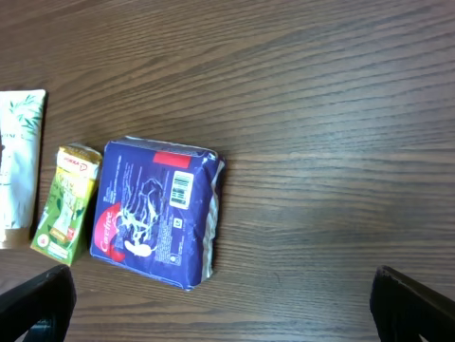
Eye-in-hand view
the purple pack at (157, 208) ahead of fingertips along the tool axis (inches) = 6.9
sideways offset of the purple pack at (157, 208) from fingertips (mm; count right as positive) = -60
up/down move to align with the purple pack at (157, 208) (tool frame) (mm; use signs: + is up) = -81
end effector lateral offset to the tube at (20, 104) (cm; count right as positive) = -27.6
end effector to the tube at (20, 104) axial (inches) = 13.5
